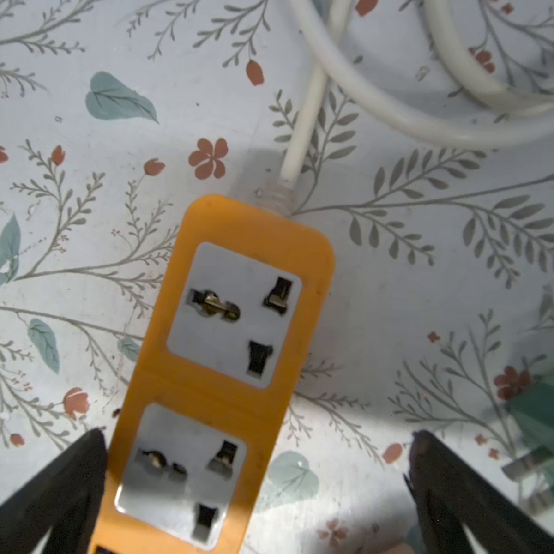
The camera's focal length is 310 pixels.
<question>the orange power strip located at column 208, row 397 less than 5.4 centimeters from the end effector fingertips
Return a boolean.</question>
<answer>true</answer>
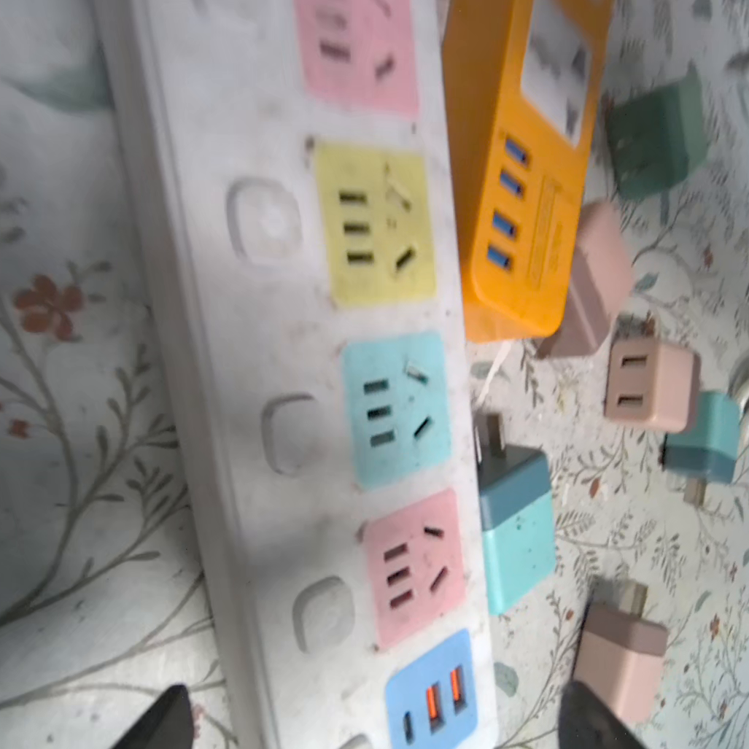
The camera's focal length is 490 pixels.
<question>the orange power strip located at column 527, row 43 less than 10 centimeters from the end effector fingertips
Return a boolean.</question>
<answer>false</answer>
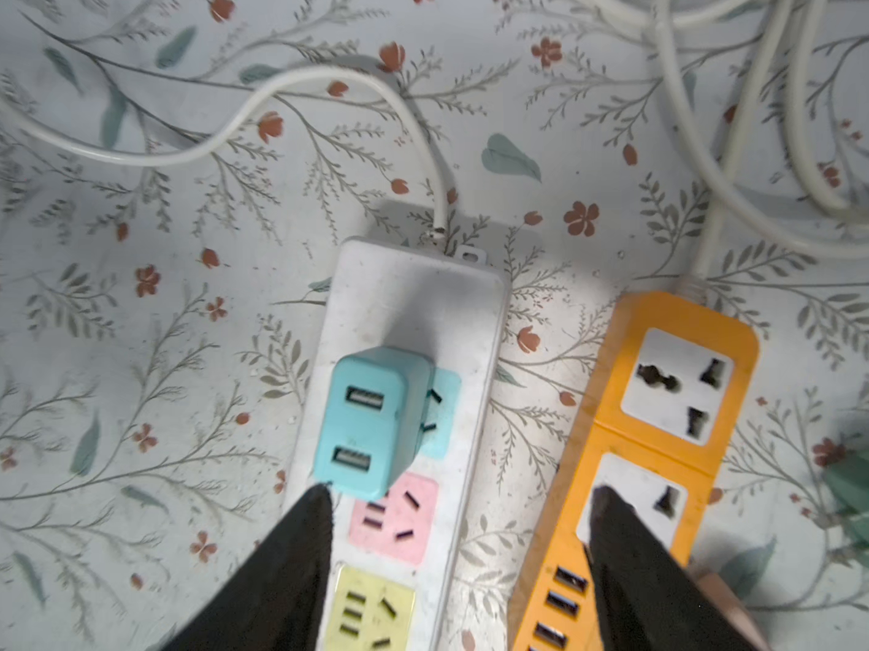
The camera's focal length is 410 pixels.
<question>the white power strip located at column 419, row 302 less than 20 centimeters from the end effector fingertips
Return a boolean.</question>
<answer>true</answer>
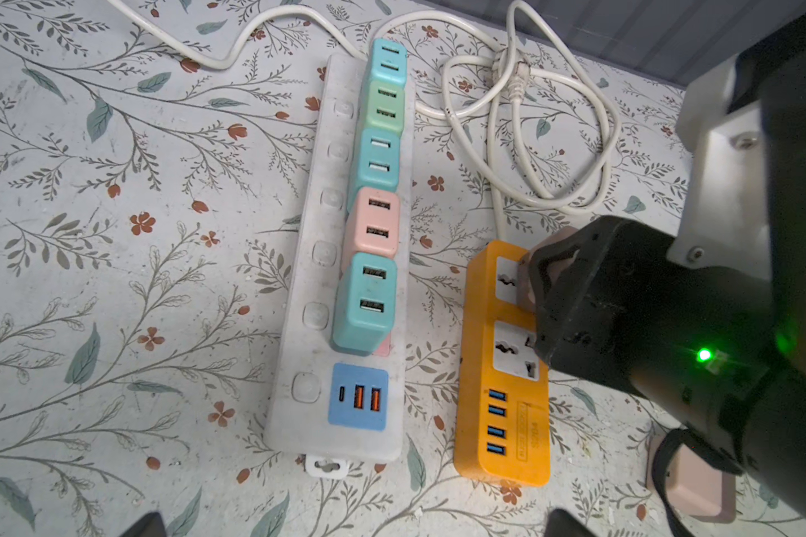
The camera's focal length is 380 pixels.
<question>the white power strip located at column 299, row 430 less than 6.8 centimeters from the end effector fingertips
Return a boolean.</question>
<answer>false</answer>
